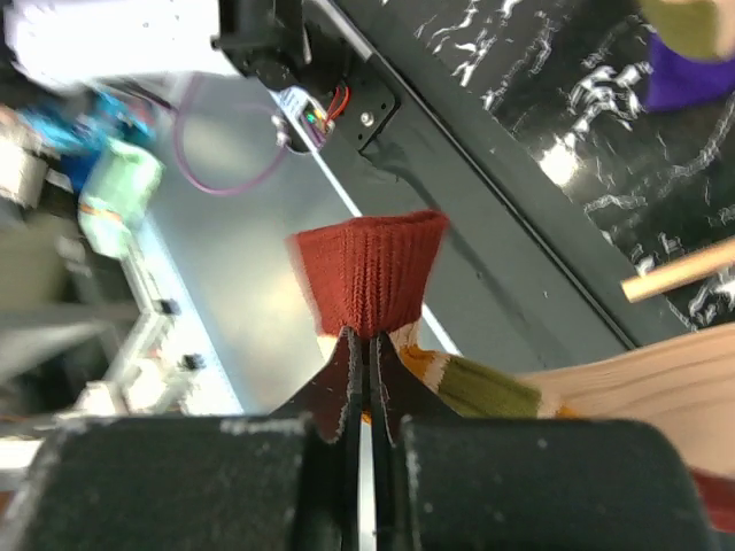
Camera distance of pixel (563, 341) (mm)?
Roughly 366 mm.

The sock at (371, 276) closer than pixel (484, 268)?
Yes.

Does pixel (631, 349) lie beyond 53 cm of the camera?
No.

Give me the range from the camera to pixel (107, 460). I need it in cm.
Roughly 3.2 cm.

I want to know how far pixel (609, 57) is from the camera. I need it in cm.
Roughly 33.9 cm.

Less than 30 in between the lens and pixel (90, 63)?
Yes.

